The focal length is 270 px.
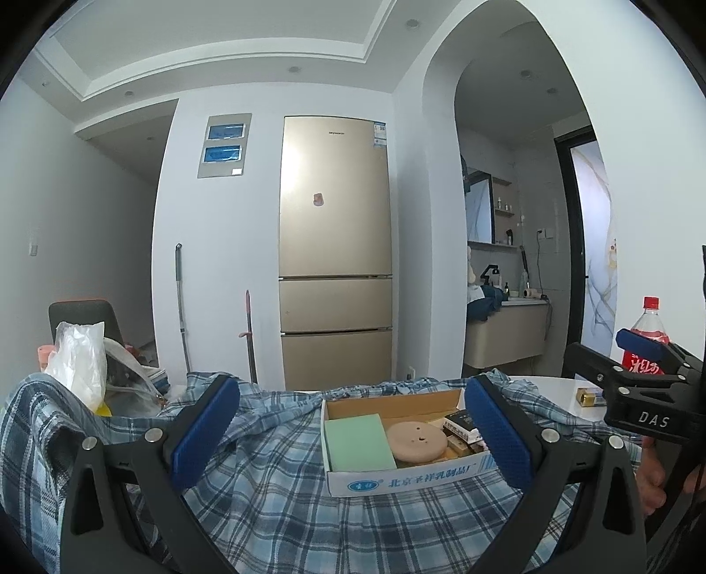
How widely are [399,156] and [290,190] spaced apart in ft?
3.226

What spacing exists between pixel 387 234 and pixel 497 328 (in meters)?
0.907

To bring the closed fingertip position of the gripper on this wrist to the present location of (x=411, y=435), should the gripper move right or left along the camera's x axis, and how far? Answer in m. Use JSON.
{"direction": "right", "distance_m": 0.072}

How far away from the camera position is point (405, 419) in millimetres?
406

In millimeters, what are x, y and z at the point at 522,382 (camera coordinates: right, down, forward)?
(326, 162, 429)

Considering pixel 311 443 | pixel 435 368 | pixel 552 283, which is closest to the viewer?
pixel 311 443

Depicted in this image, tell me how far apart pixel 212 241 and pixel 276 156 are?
0.694 metres

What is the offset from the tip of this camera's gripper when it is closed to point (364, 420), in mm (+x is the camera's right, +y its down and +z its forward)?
(15, 117, 181)

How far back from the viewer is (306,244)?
46.04 inches

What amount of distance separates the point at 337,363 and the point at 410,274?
0.747 meters

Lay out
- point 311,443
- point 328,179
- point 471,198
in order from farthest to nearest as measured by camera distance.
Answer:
point 471,198 → point 328,179 → point 311,443

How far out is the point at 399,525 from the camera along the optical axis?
188mm

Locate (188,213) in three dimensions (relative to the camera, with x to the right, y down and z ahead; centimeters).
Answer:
(-106.9, -54.9, 146.9)

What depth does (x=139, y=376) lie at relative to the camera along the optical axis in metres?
0.331

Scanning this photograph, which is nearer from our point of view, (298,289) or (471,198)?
(298,289)

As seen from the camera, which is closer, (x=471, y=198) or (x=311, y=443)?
(x=311, y=443)

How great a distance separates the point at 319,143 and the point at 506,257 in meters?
1.730

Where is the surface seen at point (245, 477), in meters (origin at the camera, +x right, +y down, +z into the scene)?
(-0.119, 0.197, 0.233)

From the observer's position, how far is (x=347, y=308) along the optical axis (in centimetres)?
123.1

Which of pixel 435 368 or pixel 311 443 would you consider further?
pixel 435 368

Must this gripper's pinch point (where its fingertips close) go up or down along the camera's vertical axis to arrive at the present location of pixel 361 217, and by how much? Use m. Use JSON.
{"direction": "up", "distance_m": 0.405}

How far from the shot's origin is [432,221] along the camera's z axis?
1.380 metres

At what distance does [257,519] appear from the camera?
185 millimetres

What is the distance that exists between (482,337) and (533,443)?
63.33 inches

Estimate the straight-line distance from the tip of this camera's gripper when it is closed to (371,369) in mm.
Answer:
1190

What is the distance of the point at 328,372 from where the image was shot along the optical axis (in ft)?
4.042

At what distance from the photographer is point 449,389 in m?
0.474
